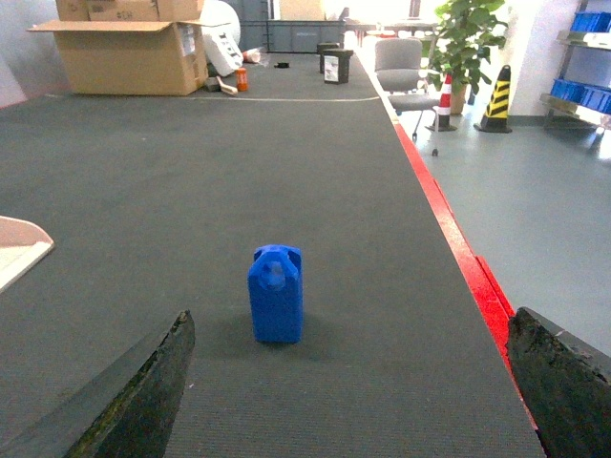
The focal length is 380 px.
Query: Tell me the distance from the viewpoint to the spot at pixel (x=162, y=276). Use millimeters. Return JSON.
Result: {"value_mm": 476}
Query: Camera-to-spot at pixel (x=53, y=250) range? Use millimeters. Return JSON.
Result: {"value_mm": 527}
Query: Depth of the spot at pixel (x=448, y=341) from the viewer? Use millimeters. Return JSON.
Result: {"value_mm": 380}
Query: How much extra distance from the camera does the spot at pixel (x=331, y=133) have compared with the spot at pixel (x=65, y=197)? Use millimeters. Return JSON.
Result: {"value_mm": 343}
